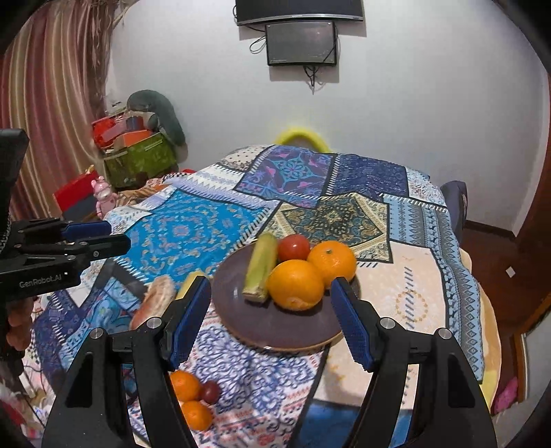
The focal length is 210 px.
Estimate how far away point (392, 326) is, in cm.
6.8
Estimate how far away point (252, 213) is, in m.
0.42
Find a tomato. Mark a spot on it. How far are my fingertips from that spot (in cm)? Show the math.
Where the fingertips would meet: at (270, 287), depth ≈ 12.9 cm
Tomato: at (293, 246), depth ≈ 29.3 cm
Forward = object depth - fingertip depth = 29.3 - 12.9 = 16.4 cm
Right of the fingertips ≈ 3.3 cm
Down from the fingertips ≈ -1.2 cm
Distance = √(forward² + right² + down²) = √(16.4² + 3.3² + (-1.2)²) = 16.8 cm
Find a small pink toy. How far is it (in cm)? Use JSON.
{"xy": [106, 198], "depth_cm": 74.2}
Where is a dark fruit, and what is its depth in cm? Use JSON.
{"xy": [211, 391], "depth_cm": 16.1}
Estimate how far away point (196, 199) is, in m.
0.48
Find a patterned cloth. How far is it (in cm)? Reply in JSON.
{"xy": [385, 209], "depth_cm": 40.7}
